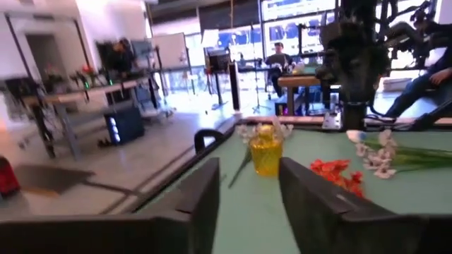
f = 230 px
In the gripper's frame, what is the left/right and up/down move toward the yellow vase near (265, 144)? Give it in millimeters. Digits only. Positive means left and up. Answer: (-68, -143)
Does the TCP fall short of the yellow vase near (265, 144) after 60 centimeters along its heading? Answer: No.
